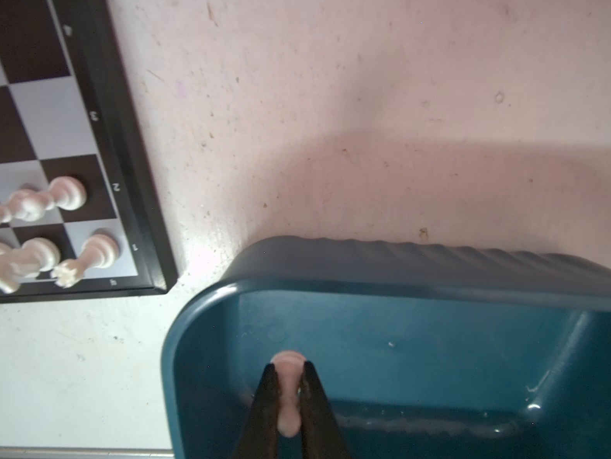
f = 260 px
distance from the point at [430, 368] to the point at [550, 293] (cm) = 11.8
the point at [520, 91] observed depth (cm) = 13.1
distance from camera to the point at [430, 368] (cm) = 18.7
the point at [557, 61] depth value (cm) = 12.7
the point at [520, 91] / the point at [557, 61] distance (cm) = 1.7
